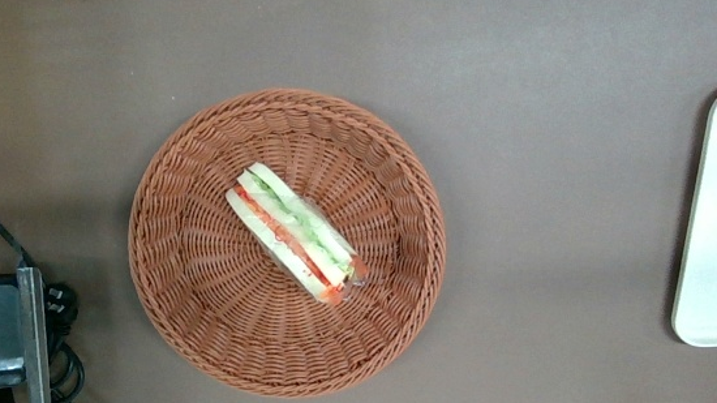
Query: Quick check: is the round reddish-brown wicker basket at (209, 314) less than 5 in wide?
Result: no
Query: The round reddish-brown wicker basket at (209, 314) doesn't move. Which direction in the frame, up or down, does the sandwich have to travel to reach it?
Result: down
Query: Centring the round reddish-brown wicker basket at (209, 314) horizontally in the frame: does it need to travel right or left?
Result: right
